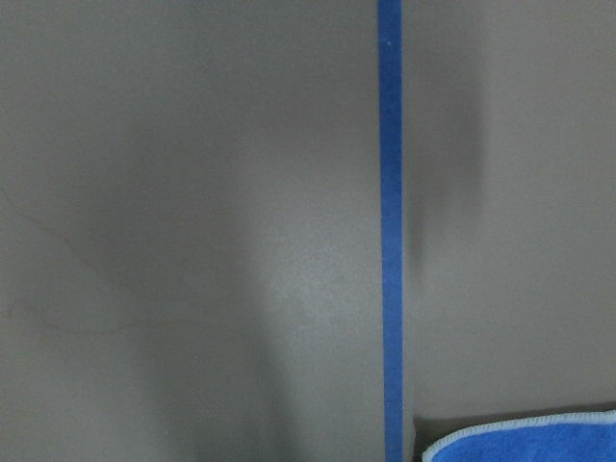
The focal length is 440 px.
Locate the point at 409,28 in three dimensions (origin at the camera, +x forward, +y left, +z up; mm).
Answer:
(187, -42, 85)

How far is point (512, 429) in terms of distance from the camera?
24.8 cm

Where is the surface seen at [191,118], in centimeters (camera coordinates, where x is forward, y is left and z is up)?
(19.6, 5.2, 4.9)

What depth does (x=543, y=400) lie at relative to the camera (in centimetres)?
24.7

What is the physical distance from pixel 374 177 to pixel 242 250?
7.2 centimetres

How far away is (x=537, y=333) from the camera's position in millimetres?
234

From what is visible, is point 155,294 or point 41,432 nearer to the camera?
point 155,294

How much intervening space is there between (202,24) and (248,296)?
0.126 metres

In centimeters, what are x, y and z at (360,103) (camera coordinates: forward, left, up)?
(19.6, -2.3, 5.5)

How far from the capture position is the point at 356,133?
200 millimetres

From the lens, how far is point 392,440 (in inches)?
9.93

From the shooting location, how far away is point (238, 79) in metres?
0.192

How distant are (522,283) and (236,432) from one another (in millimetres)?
173

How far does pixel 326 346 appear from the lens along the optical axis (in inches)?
9.17

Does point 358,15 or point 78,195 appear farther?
point 78,195

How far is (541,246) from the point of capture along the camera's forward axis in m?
0.219

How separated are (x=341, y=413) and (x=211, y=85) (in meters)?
0.183

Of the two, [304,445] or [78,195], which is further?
[304,445]

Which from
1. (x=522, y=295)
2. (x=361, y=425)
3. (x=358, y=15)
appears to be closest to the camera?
(x=358, y=15)

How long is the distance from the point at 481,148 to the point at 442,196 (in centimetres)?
2.8

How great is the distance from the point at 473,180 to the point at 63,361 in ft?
0.740

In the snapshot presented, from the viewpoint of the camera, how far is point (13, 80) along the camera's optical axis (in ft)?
0.621

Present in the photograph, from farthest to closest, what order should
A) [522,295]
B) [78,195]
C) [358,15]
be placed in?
[522,295]
[78,195]
[358,15]
